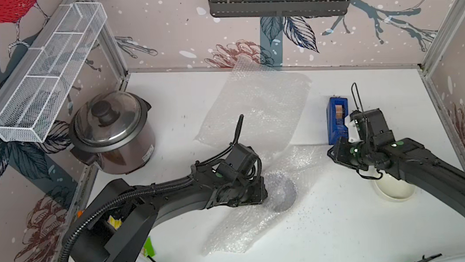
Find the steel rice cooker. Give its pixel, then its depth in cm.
(112, 131), 85.6 cm
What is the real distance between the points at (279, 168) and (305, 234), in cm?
18.3
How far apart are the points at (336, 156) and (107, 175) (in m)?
0.662
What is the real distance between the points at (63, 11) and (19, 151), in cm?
39.2
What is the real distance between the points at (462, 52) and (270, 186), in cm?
78.7
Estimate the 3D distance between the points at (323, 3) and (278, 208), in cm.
59.4
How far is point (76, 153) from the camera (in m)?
0.856
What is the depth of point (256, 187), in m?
0.799
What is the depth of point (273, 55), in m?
1.246
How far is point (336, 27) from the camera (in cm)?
115.3
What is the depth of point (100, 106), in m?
0.852
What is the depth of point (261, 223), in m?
0.804
